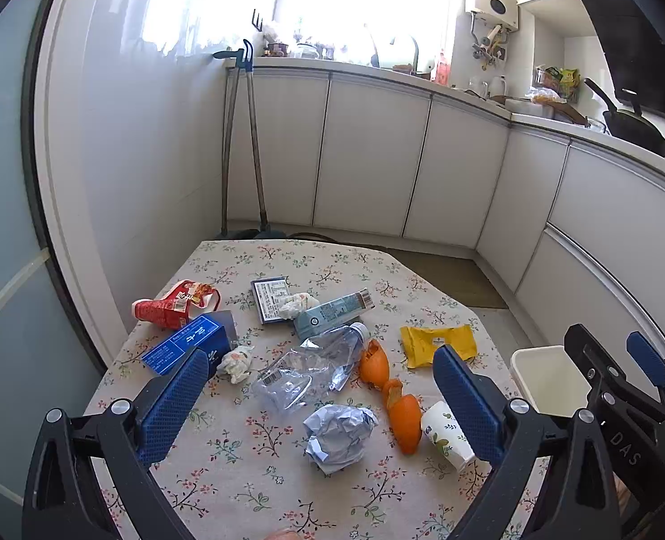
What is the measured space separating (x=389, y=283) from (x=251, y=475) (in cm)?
43.5

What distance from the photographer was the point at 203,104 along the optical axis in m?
0.72

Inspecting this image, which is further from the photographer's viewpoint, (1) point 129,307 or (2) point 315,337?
(1) point 129,307

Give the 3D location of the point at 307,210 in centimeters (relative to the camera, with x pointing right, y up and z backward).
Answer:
(-10.5, 25.5, -115.7)

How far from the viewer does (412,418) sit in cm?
27.9

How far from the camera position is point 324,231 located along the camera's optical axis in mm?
1226

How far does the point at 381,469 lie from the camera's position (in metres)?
0.24

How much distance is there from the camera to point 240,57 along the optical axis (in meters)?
0.66

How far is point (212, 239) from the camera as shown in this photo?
101.0 cm

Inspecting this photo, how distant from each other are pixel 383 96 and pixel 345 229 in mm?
598

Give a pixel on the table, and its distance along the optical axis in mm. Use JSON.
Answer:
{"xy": [242, 464], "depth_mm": 229}

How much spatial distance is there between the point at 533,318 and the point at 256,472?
3.299ft

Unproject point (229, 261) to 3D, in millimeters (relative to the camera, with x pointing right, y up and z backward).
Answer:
(-212, 19, -547)

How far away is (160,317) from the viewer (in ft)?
1.04

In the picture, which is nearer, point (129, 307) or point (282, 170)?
point (129, 307)

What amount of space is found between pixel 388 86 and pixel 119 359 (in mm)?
1152

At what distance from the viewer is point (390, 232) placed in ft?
4.02

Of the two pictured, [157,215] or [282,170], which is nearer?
[157,215]
